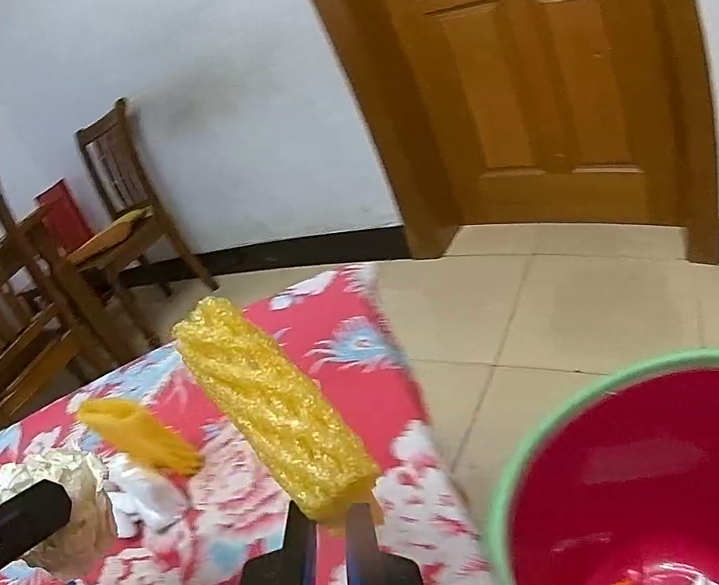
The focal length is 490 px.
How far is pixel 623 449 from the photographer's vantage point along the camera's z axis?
31.7 cm

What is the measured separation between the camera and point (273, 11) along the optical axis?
1.31 meters

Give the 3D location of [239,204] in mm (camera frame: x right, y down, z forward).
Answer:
(-462, -356, 1870)

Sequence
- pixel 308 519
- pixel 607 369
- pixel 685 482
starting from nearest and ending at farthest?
pixel 308 519
pixel 685 482
pixel 607 369

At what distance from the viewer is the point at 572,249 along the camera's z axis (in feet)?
4.58

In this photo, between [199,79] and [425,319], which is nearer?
[425,319]

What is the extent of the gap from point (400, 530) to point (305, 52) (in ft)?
4.70

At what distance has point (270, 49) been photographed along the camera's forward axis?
4.588ft

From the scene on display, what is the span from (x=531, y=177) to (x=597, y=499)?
1.33m

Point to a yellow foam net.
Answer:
[278, 413]

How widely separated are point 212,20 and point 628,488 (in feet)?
5.45

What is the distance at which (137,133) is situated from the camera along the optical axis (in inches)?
72.23

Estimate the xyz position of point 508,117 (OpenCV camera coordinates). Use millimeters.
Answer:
(463, -566, 1426)

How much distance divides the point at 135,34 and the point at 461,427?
5.706ft

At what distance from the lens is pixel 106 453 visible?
384 mm

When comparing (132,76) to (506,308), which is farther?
(132,76)

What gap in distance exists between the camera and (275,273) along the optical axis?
6.420 feet

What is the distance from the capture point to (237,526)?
269 mm
